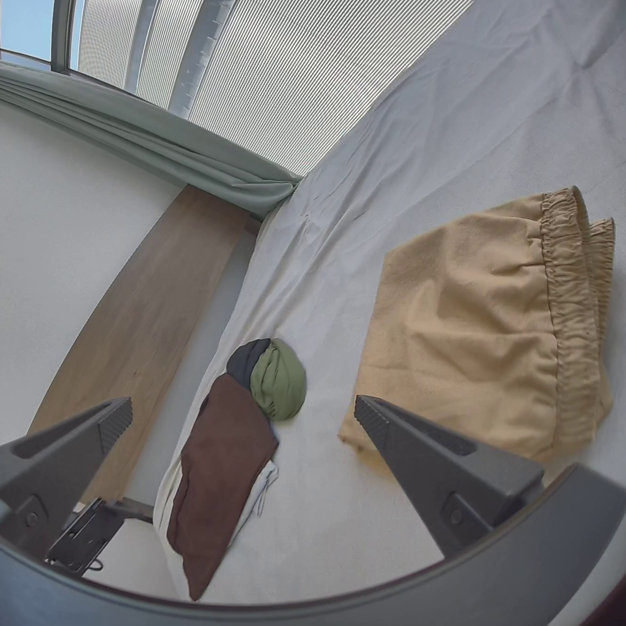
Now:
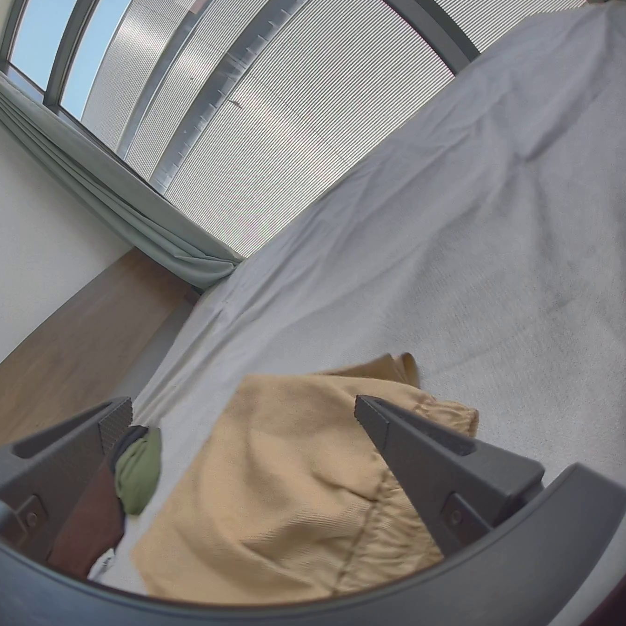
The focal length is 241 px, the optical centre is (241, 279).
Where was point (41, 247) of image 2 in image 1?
[94, 206]
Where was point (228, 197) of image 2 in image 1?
[278, 116]
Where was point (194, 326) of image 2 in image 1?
[270, 247]
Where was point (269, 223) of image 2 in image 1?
[324, 136]
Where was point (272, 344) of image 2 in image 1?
[399, 227]
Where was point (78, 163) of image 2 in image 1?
[109, 116]
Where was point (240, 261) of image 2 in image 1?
[299, 179]
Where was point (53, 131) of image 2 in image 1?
[74, 92]
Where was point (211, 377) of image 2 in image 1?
[331, 275]
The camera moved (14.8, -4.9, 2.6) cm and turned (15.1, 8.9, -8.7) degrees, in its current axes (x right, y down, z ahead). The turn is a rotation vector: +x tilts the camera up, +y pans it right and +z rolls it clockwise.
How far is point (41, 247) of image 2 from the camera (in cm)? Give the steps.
Match in image 1: (94, 206)
Lens distortion: too large to triangulate
Depth ≈ 98.0 cm
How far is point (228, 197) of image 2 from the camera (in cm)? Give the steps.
Match in image 1: (278, 116)
Lens distortion: too large to triangulate
Depth ≈ 107.6 cm
